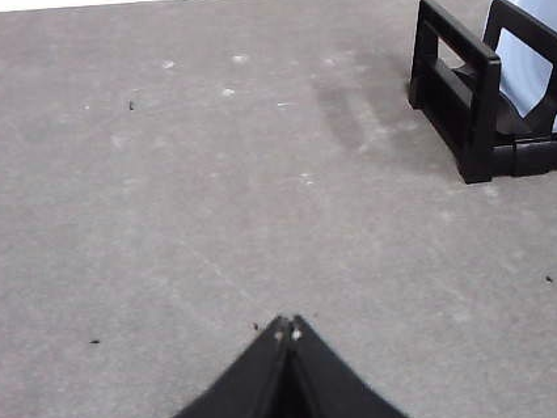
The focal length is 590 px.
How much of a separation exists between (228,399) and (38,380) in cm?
18.9

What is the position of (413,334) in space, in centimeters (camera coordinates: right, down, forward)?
(6.0, 5.6, 26.4)

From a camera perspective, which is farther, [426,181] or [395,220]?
[426,181]

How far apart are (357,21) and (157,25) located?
20.4cm

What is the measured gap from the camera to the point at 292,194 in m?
0.358

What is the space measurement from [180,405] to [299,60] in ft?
1.195

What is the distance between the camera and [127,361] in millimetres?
258

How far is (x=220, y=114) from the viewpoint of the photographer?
0.448 meters

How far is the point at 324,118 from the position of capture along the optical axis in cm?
43.8

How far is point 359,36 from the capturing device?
57.5 cm

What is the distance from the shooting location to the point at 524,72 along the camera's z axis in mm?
407

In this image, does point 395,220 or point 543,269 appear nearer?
point 543,269

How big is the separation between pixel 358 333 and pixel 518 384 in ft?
0.224

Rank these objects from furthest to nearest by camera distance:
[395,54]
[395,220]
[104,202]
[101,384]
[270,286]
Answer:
1. [395,54]
2. [104,202]
3. [395,220]
4. [270,286]
5. [101,384]

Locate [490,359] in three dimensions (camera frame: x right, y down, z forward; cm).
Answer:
(9.0, 6.4, 25.1)

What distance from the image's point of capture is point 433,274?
29.6 centimetres

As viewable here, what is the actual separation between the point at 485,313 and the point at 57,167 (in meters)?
0.277

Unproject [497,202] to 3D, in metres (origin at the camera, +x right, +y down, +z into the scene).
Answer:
(0.127, -0.004, 0.344)

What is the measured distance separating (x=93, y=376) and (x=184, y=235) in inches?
3.91

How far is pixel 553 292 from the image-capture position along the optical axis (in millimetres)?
283

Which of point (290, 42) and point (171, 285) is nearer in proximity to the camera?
point (171, 285)

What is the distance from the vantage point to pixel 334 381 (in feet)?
0.319

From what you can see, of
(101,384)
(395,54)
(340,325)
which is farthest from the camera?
(395,54)
